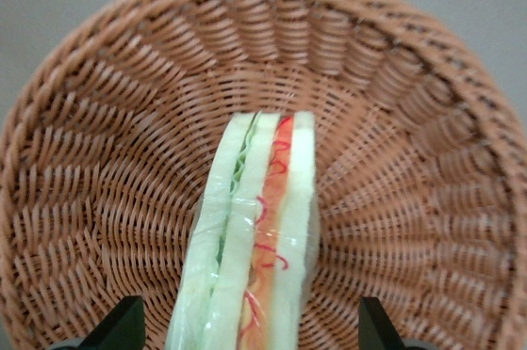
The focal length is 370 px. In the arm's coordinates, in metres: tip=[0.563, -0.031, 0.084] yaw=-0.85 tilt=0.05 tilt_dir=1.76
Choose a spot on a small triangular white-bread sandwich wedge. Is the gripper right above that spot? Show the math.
Small triangular white-bread sandwich wedge: at (251, 276)
Spot straight below the gripper: (254, 302)
Gap right in the picture ≈ 0.001 m
Gap up in the picture ≈ 0.021 m
Picture right, in the arm's axes = (cos(yaw), sin(yaw)) = (cos(-0.85), sin(-0.85)) = (0.660, -0.751)
Picture up, in the arm's axes = (-sin(yaw), cos(yaw)) = (0.751, 0.660)
Move = gap right × picture right + gap up × picture up = 0.001 × (0.660, -0.751) + 0.021 × (0.751, 0.660) = (0.016, 0.013) m
Target = tip + move = (0.563, -0.031) + (0.016, 0.013) = (0.579, -0.018) m
Length of the move = √(0.016² + 0.013²) = 0.021 m
Lined up (within 0.02 m)? 0.021 ≥ 0.02, so no
